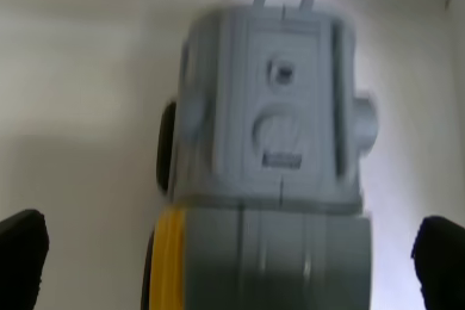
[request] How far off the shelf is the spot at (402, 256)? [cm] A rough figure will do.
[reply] 0 centimetres
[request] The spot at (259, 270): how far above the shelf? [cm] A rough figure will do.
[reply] 6 centimetres
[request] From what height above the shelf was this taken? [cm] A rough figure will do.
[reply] 14 centimetres
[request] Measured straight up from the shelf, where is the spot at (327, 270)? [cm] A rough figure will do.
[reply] 6 centimetres
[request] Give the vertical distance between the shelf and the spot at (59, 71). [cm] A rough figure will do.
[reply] 0 centimetres
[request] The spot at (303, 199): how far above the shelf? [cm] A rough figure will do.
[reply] 7 centimetres
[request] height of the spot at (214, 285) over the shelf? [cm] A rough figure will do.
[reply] 6 centimetres
